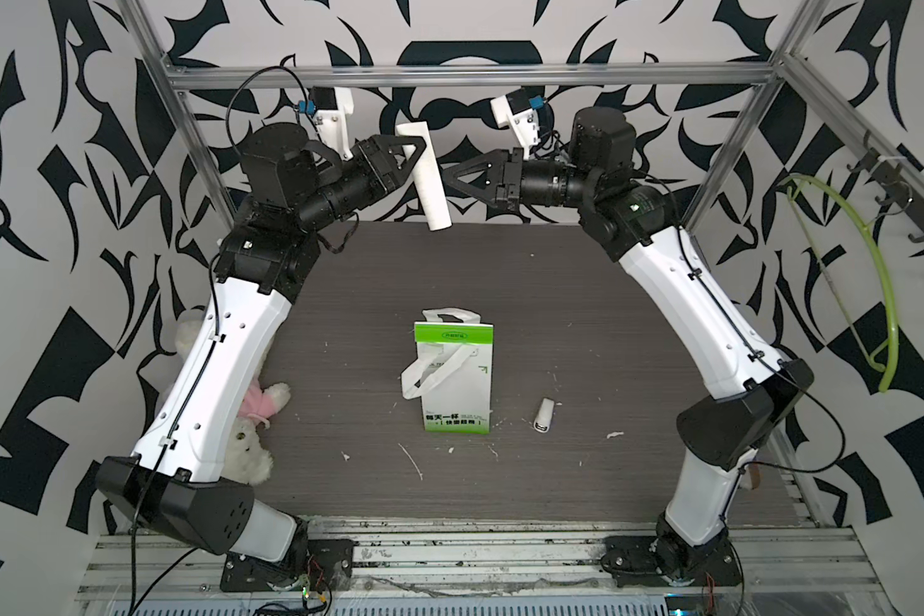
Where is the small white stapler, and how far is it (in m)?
(543, 420), 0.878 m
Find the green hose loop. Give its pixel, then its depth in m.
(789, 181), 0.908 m
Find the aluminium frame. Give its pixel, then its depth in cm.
(780, 72), 91.5 cm
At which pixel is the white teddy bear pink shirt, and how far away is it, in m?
(248, 456), 0.799 m
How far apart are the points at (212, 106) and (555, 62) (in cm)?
71.5
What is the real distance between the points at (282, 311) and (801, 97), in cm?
95.3
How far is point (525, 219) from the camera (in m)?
1.268
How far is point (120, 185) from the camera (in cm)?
83.2
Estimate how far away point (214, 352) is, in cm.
43.2
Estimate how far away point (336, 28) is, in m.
0.885
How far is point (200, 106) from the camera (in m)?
1.006
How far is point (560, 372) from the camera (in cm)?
96.7
